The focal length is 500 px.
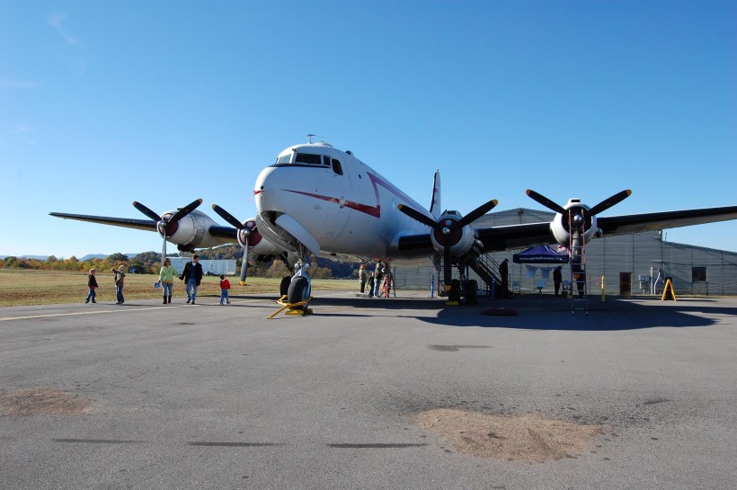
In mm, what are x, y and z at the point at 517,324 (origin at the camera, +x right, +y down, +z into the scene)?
(3780, 2010, 12750)

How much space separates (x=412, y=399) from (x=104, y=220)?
24734 millimetres

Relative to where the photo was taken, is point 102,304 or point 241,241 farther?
point 241,241

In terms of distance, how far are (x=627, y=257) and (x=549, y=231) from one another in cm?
2597

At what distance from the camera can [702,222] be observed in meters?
19.0

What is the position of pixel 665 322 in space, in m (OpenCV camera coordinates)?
(8.00, 2.08, 13.51)

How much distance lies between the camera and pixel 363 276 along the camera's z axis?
35.0 m

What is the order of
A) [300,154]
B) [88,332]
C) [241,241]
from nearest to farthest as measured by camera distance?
1. [88,332]
2. [300,154]
3. [241,241]

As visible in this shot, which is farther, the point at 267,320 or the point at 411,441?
the point at 267,320

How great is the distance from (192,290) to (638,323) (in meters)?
15.6

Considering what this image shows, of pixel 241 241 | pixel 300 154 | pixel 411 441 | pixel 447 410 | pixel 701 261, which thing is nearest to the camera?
pixel 411 441

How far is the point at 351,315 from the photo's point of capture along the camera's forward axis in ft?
49.7

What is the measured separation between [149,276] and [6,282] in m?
27.2

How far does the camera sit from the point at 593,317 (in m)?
14.9

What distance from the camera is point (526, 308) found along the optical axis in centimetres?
1916

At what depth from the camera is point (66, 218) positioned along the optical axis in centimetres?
2498

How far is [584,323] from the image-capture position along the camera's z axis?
515 inches

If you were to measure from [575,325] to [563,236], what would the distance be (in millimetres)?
6481

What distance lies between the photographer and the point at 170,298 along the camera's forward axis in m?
19.7

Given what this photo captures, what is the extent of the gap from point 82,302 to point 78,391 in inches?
690

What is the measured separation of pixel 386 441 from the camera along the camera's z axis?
3842mm

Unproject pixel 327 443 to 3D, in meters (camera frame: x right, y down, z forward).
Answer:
(-0.31, 1.50, 3.79)
